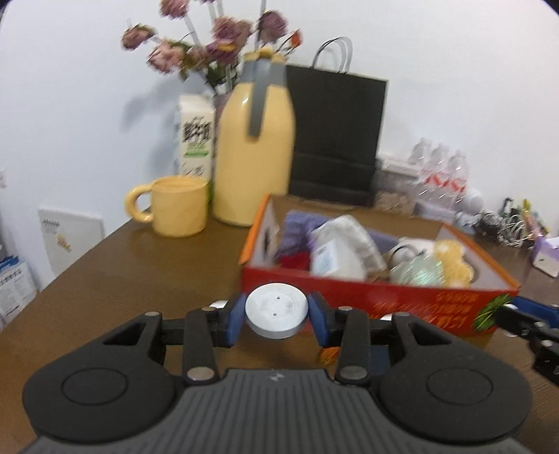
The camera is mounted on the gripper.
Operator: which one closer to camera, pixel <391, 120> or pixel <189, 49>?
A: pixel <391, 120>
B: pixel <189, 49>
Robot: B
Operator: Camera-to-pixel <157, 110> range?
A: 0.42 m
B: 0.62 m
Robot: B
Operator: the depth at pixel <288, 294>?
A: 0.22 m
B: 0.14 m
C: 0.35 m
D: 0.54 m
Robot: B
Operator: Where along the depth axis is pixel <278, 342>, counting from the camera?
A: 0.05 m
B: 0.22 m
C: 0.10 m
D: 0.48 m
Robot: B
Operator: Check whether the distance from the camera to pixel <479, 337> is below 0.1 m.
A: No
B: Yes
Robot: A
